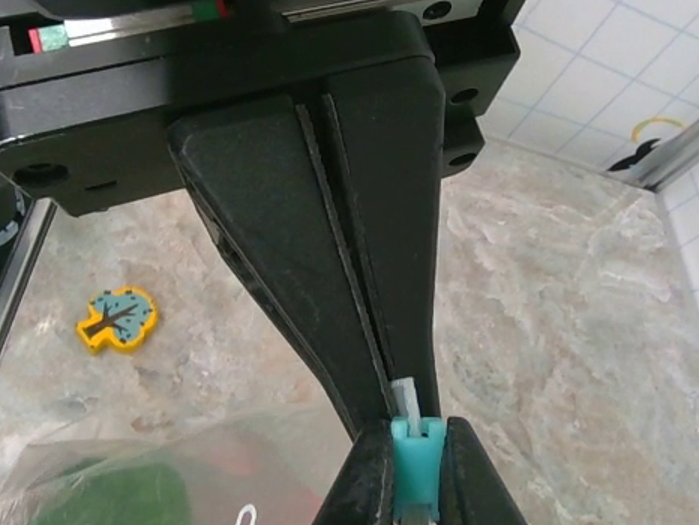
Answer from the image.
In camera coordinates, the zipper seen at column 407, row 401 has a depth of 0.094m.
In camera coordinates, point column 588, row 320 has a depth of 0.637m.
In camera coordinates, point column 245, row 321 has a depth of 0.500m.
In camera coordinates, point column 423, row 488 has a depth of 0.086m.
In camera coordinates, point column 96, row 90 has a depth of 0.089m.
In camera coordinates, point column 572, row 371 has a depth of 0.593m.
